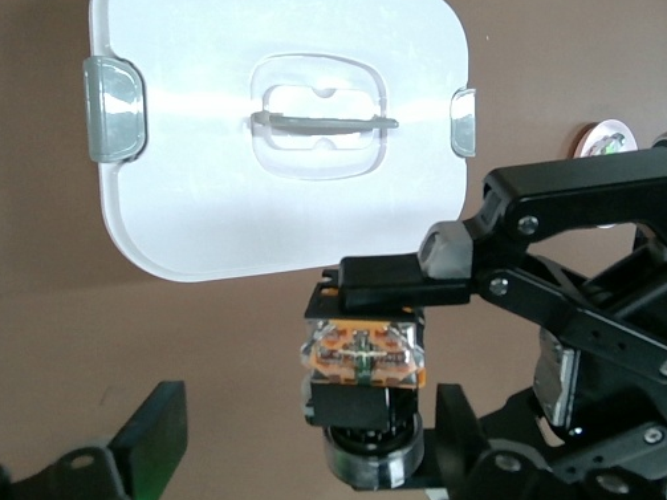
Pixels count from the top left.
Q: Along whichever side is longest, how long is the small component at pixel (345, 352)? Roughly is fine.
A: ~4 cm.
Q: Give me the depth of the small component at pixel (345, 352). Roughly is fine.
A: ~15 cm.
